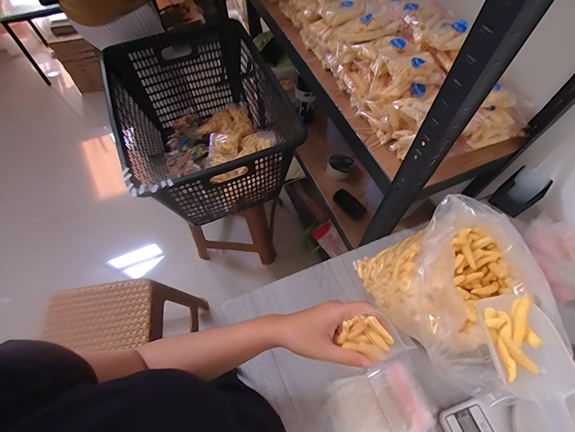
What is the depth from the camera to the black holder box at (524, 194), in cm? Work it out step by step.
Edges: (500, 210), (540, 173)
True size across the line of sight ≈ 11.3 cm
Size in the image = sqrt((540 - 500)^2 + (210 - 173)^2) = 54 px
Focal length ≈ 290 px
Distance = focal length * true size / size in the image = 290 * 11.3 / 54 = 60.7 cm
